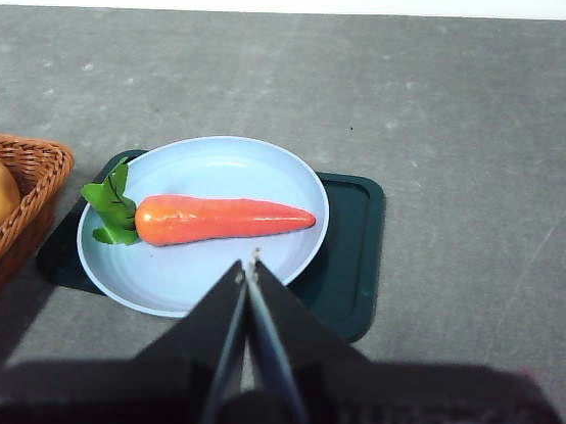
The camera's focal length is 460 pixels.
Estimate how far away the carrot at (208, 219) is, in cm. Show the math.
Physical size ≈ 14.0 cm
Edge pixels: (135, 219), (315, 219)
Size in pixels = 315 − 135 = 180 px
Distance from the camera = focal length × physical size / size in pixels = 460 × 14.0 / 180 = 35.8 cm
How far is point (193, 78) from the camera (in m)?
0.60
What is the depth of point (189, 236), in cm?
36.0
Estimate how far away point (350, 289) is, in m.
0.34
